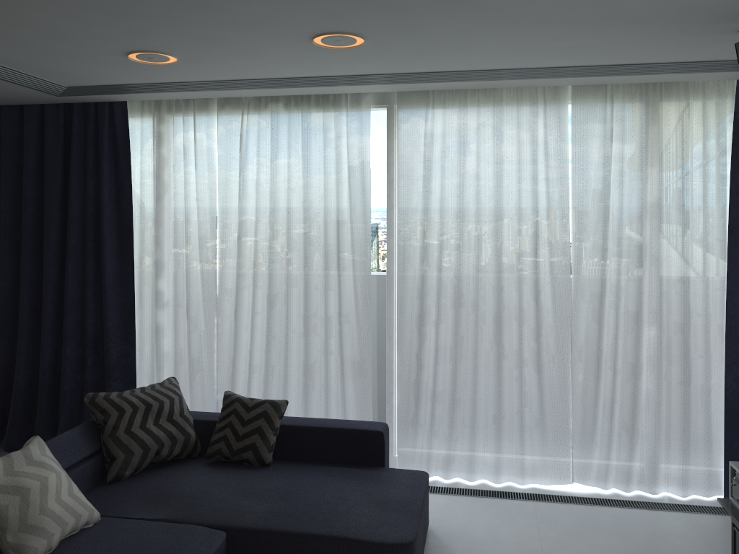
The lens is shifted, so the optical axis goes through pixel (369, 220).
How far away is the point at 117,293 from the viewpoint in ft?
15.0

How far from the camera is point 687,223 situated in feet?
12.7

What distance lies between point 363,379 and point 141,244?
1.86 meters

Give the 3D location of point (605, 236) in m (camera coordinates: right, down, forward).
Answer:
(1.46, 0.10, 3.95)

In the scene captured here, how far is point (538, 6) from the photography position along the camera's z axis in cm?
254

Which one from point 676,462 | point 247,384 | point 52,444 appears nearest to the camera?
point 52,444

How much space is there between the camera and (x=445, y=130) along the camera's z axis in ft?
13.7

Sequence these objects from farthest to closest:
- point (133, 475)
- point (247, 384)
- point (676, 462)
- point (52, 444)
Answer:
point (247, 384) → point (676, 462) → point (133, 475) → point (52, 444)

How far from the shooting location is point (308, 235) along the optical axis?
4.35 metres

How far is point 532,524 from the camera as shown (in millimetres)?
3575

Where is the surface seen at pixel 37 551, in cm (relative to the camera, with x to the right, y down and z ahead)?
(-132, 131, 252)

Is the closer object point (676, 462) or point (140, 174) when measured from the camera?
point (676, 462)

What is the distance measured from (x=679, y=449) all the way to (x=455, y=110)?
8.32ft

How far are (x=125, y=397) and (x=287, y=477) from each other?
102 centimetres

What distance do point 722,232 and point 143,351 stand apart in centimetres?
395

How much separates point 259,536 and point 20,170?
3.32m

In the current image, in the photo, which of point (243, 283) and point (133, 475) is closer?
point (133, 475)

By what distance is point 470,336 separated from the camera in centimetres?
417

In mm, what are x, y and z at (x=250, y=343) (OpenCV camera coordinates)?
(-835, 864, 4454)

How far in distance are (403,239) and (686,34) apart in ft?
6.69

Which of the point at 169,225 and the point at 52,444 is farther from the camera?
the point at 169,225

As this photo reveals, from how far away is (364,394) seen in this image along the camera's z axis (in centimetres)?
432

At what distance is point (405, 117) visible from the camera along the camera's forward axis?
13.9 feet
